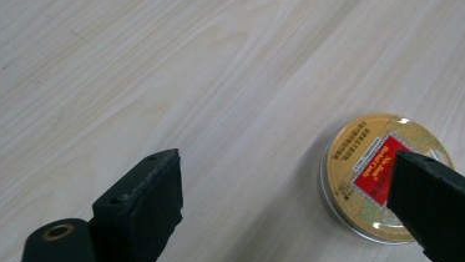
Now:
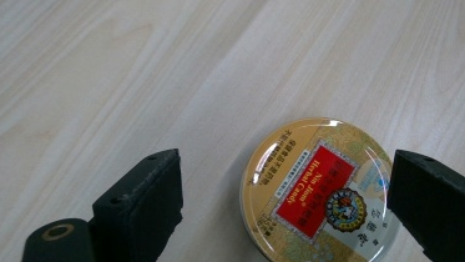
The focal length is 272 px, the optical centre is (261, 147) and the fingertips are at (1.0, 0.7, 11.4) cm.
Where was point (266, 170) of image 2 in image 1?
[346, 149]
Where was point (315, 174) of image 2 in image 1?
[385, 157]
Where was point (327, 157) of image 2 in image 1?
[394, 145]
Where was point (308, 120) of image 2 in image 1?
[379, 115]
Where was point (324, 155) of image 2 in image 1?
[392, 143]
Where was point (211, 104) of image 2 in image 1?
[293, 98]
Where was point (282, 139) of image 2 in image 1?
[359, 127]
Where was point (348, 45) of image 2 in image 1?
[406, 64]
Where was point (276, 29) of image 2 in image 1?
[347, 46]
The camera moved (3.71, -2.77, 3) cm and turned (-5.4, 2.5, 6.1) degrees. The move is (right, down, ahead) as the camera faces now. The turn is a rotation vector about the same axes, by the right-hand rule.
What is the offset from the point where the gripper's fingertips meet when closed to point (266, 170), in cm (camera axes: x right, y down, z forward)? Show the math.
In image 1: (346, 149)
Lens distortion: small
With the camera's turn undone = (346, 149) rotated by (5.4, -2.5, -6.1) degrees = (332, 115)
Disparity in x = 332 - 266 = 66 px
Pixels from centre = 332 - 261 = 71 px
Depth = (focal length * move right - pixels from centre * move ahead) / disparity = (272 * 3.71 - 71 * 3) / 66 = (1009.12 - 213) / 66 = 796.12 / 66 = 12.1 cm
Right of the camera = (x - centre x) * depth / focal length = (266 - 261) * 12.1 / 272 = 0.2 cm
Down from the camera = (y - centre y) * depth / focal length = (170 - 147) * 12.1 / 272 = 1.0 cm
From the fingertips = (right, down, depth) - fingertips = (0.2, 1.0, 12.1) - (1.0, 0.7, 11.4) = (-0.8, 0.3, 0.7) cm
Would the fingertips close on that exact spot? maybe
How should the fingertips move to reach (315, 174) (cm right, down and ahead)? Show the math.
In image 1: (385, 157)
Lens distortion: small
With the camera's turn undone = (385, 157) rotated by (5.4, -2.5, -6.1) degrees = (370, 119)
Disparity in x = 370 - 315 = 55 px
Pixels from centre = 370 - 261 = 109 px
Depth = (focal length * move right - pixels from centre * move ahead) / disparity = (272 * 3.71 - 109 * 3) / 55 = (1009.12 - 327) / 55 = 682.12 / 55 = 12.4 cm
Right of the camera = (x - centre x) * depth / focal length = (315 - 261) * 12.4 / 272 = 2.5 cm
Down from the camera = (y - centre y) * depth / focal length = (174 - 147) * 12.4 / 272 = 1.2 cm
From the fingertips = (right, down, depth) - fingertips = (2.5, 1.2, 12.4) - (1.0, 0.7, 11.4) = (1.5, 0.5, 1.0) cm
Would the fingertips close on that exact spot? maybe
